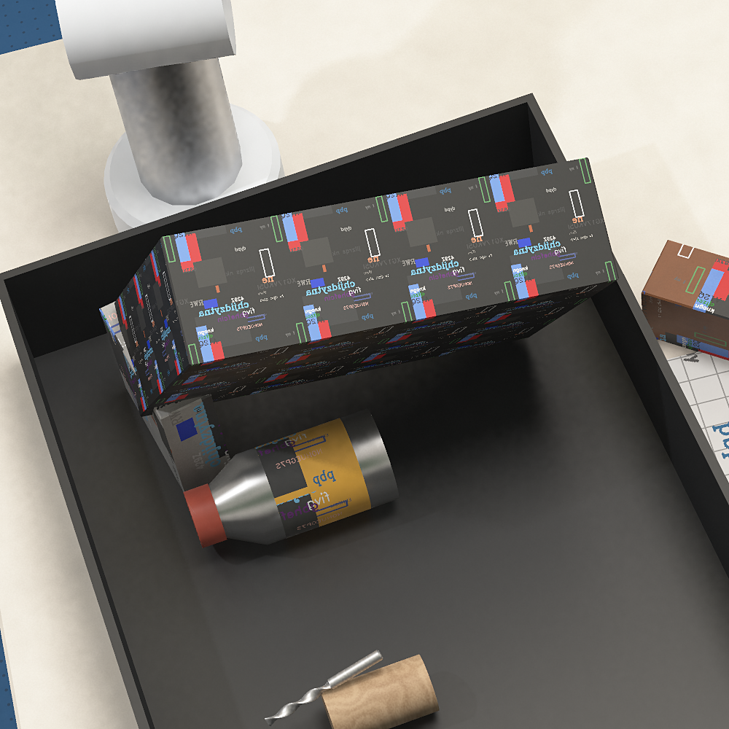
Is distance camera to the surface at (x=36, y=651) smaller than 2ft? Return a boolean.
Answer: false
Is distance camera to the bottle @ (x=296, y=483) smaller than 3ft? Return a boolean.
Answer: false
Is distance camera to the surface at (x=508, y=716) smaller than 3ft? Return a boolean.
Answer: false
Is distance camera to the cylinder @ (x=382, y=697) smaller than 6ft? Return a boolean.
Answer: true
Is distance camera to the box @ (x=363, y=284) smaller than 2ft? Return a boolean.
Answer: false
